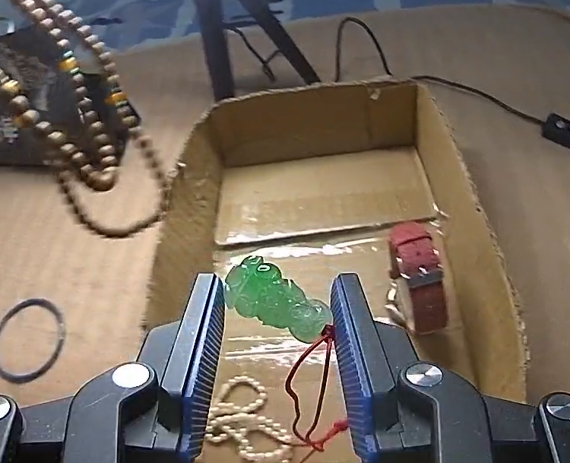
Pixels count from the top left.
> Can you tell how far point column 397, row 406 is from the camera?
From where the picture was taken, point column 397, row 406 is about 78 millimetres away.
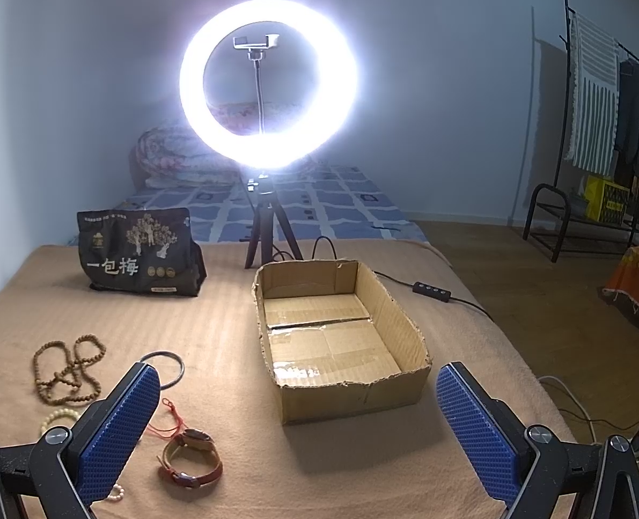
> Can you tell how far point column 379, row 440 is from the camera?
From where the picture was taken, point column 379, row 440 is about 301 millimetres away.
